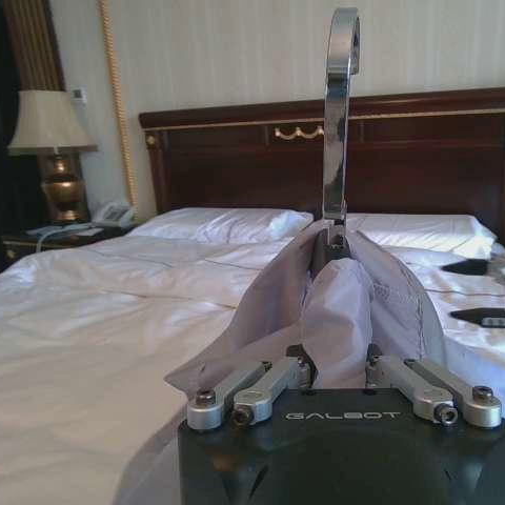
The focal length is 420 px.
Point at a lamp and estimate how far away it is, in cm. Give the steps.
Position in the image: (49, 130)
Edge pixels: (46, 201), (58, 91)
Size in pixels = √((58 − 46)² + (201 − 91)²) = 111 px
Physical size ≈ 61.6 cm
Depth = focal length × physical size / size in pixels = 420 × 61.6 / 111 = 233.1 cm
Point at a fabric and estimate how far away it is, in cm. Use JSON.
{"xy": [202, 225], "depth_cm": 193.1}
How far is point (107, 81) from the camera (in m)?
2.356
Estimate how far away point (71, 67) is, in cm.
241.7
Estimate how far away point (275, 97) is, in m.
2.054
